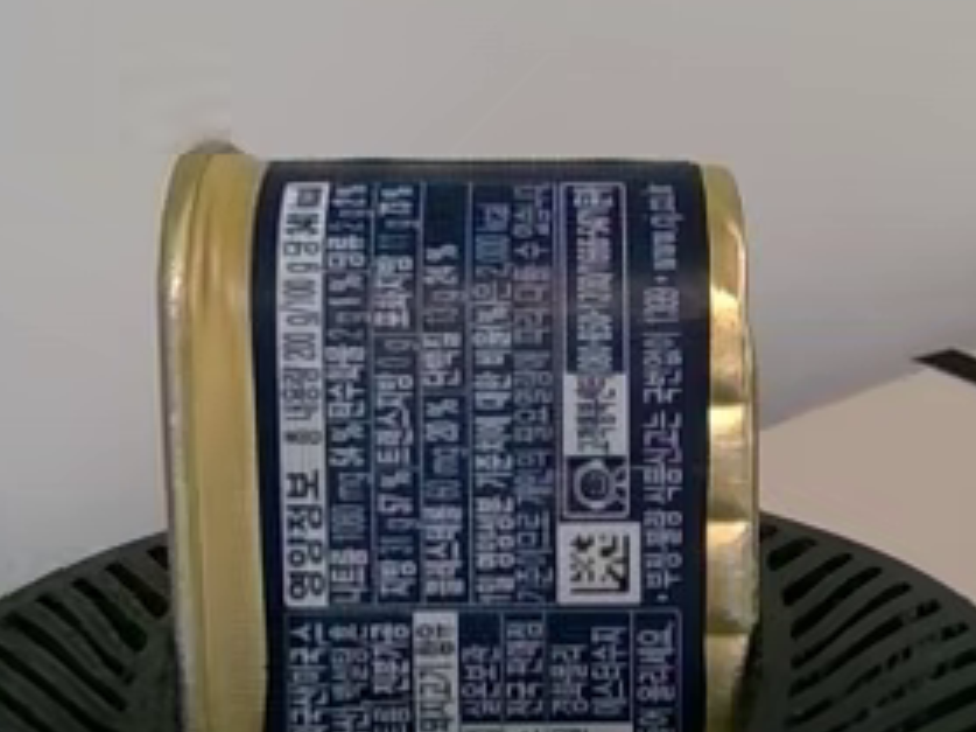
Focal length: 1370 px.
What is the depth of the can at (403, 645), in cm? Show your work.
Physical size ≈ 4.4 cm
Edges: (179, 653), (749, 633)
Apparent size = √((749 − 179)² + (653 − 633)²) = 570 px
Distance = focal length × physical size ÷ apparent size = 1370 × 4.4 ÷ 570 = 10.6 cm
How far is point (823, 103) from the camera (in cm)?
53.8
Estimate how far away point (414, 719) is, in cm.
10.6
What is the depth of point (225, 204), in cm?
10.4
